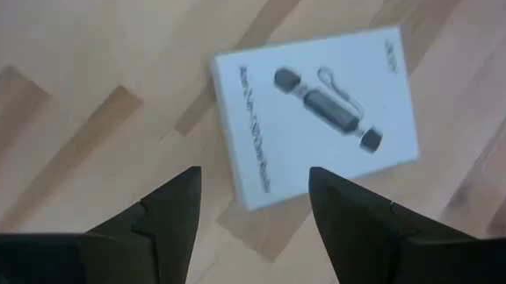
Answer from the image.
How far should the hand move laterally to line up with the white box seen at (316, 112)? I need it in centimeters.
That's 3.7cm to the right.
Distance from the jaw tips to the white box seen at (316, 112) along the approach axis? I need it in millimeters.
That'd be 54mm.
